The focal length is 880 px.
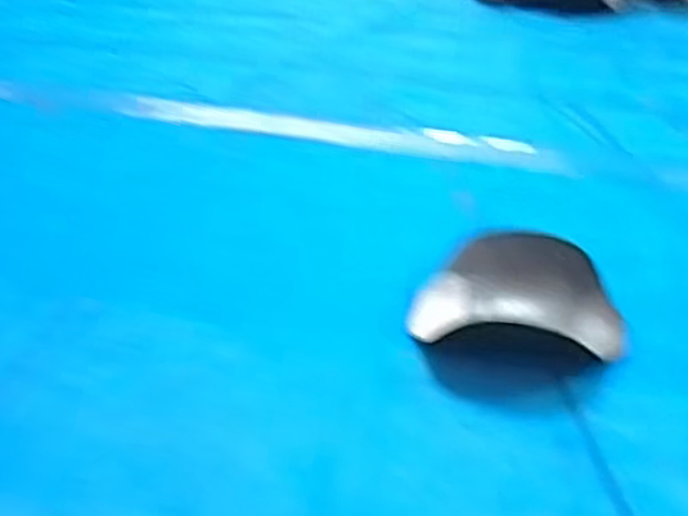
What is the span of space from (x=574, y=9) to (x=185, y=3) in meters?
0.500

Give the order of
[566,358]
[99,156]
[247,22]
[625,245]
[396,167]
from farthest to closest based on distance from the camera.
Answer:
[247,22], [99,156], [396,167], [625,245], [566,358]

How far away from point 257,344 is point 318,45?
21.18 inches

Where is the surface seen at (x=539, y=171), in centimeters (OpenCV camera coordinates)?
(17.9, -7.9, 79.9)

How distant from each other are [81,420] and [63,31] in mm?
722

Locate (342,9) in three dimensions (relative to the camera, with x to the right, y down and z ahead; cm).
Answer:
(-0.1, -32.4, 115.1)

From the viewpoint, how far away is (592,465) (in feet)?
1.650

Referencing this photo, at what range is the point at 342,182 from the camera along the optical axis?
0.790m

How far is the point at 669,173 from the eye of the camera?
779 mm

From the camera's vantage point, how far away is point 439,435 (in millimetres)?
527

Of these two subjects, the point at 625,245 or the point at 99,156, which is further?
the point at 99,156

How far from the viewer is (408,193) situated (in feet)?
2.501

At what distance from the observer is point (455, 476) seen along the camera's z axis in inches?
19.71

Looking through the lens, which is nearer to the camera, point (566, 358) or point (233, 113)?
point (566, 358)

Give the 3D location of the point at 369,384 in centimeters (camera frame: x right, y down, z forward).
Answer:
(1.7, 8.1, 56.7)

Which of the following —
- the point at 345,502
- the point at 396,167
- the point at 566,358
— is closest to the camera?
the point at 345,502

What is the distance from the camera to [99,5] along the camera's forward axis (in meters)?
1.175

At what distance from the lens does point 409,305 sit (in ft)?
2.048

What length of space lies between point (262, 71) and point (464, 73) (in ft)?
0.744

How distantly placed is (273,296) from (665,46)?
621 millimetres

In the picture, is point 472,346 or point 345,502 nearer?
point 345,502

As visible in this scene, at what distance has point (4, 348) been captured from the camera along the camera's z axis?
2.019 feet

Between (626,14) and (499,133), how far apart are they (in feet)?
1.156
